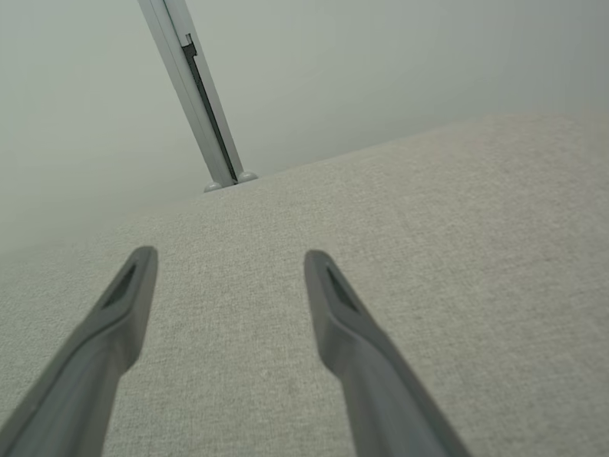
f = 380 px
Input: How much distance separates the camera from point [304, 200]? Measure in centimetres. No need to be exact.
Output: 34
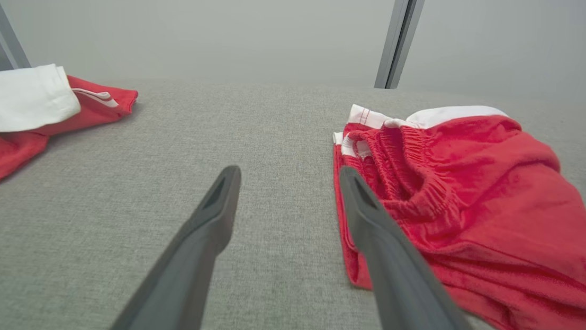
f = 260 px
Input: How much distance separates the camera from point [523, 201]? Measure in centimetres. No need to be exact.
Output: 15
